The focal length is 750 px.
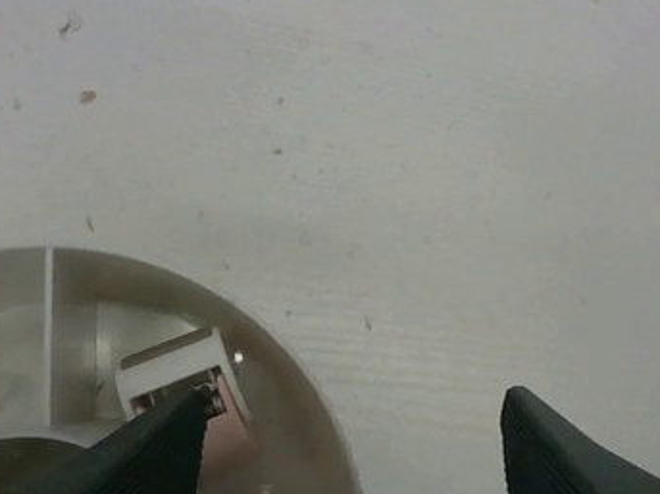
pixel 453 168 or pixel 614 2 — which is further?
pixel 614 2

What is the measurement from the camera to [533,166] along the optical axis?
0.307 metres

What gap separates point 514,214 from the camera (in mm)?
301

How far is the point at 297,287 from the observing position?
0.928 ft

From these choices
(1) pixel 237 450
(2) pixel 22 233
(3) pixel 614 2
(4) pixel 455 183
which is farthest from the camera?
(3) pixel 614 2

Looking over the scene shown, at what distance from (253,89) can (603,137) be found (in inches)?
5.75

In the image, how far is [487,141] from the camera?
30.6 centimetres

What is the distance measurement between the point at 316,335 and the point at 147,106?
0.106m

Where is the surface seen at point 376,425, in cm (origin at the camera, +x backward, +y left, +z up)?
(-27.5, -1.7, -6.7)

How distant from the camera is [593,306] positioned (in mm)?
298

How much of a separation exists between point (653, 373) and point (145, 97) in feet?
0.746

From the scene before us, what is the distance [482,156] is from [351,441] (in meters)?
0.125

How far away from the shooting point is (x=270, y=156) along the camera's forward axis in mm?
292

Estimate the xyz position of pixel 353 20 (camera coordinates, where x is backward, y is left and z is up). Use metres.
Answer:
(-0.309, -0.010, 0.090)

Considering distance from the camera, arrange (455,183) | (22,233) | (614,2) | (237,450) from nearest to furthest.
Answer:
(237,450) < (22,233) < (455,183) < (614,2)

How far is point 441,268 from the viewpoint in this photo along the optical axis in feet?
0.958

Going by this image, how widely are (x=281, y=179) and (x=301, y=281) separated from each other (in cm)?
4.0

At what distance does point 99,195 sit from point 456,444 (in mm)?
161

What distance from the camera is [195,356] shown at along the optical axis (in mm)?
182

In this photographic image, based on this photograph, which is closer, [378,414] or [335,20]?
[378,414]

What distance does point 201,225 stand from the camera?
0.927ft

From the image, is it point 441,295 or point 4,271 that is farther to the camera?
point 441,295

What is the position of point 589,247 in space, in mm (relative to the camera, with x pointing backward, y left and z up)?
(-303, -107, 0)
